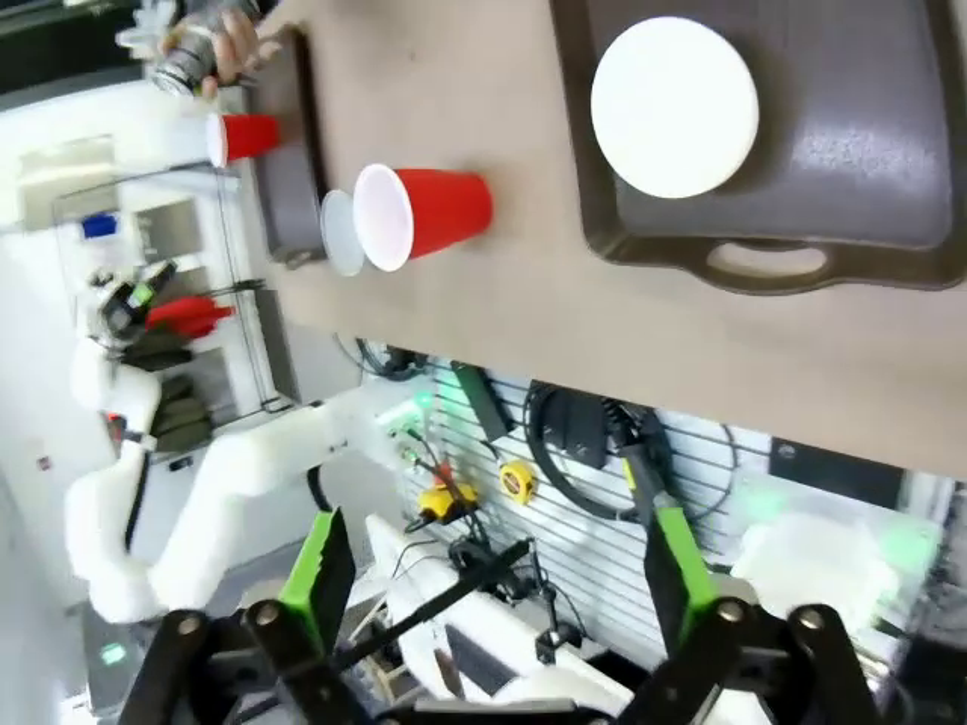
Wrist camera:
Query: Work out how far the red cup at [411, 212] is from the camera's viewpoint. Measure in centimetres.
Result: 43.7 cm
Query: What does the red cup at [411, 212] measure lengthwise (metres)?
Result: 0.129 m
